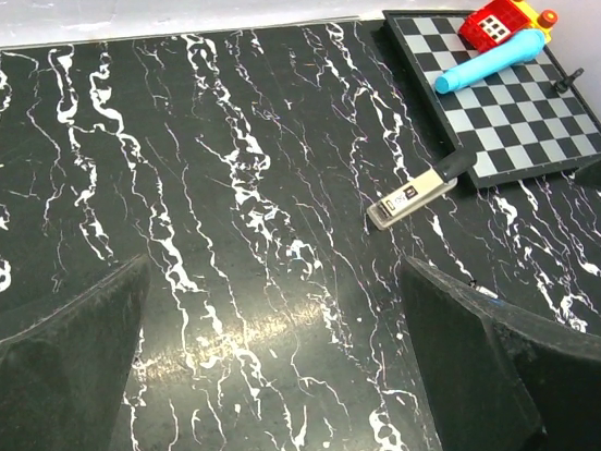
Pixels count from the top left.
> what is distance of the surface at [555, 155] to the camera
Answer in cm.
64.5cm
> How far off is the surface at [212, 207] from whoever took this picture? Answer in cm.
46.0cm
> The surface at [36, 97] and the surface at [353, 14]: which of them is farther from the lens?
The surface at [353, 14]
